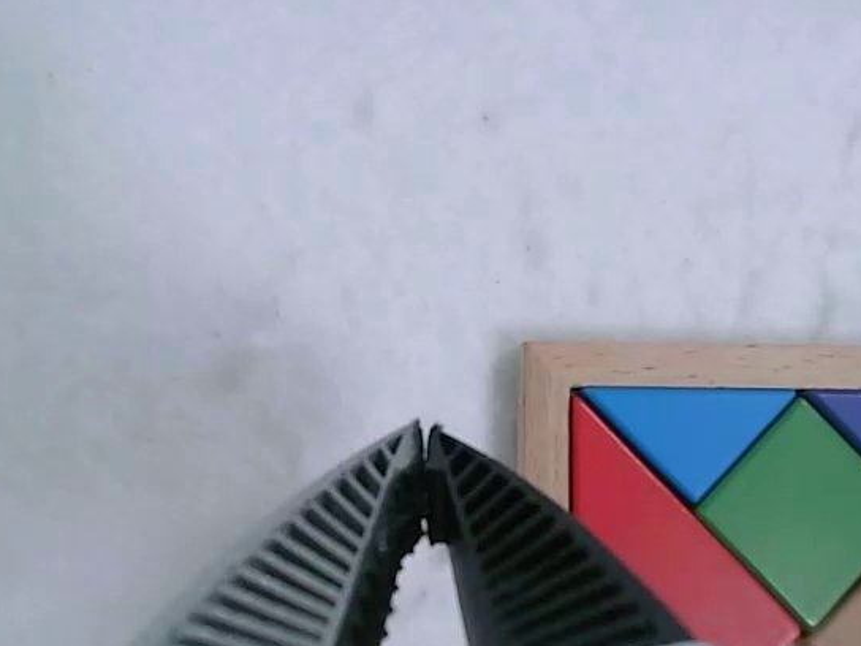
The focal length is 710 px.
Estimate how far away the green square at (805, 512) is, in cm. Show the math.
Real span ≈ 3.3 cm
Opposite edges: (750, 568), (860, 458)
Span in the image = √((860 − 750)² + (568 − 458)²) = 156 px
Depth = focal length × real span / span in the image = 710 × 3.3 / 156 = 15.0 cm
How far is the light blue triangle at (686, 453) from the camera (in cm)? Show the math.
Real span ≈ 2.3 cm
Opposite edges: (686, 499), (687, 388)
Span in the image = √((687 − 686)² + (499 − 388)²) = 111 px
Depth = focal length × real span / span in the image = 710 × 2.3 / 111 = 14.7 cm
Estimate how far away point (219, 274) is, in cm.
15.7
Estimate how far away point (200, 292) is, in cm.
15.6
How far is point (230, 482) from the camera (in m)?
0.15
